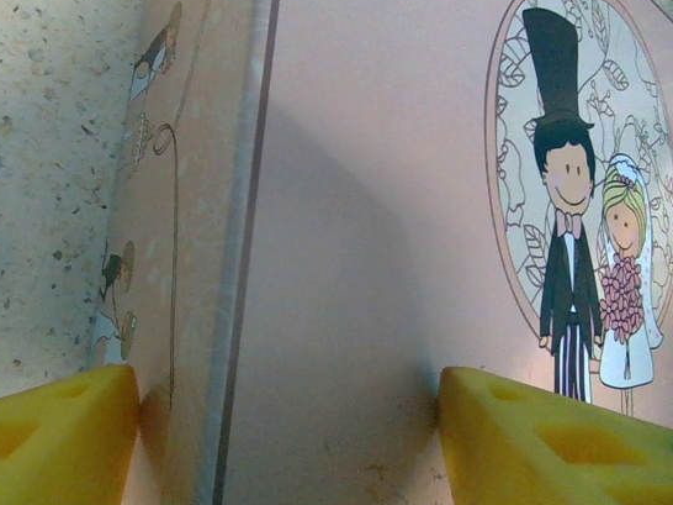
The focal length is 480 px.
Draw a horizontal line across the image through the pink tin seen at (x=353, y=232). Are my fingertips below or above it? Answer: Below.
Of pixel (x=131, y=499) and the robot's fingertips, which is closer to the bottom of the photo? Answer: Pixel (x=131, y=499).
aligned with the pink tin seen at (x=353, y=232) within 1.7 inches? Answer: Yes.
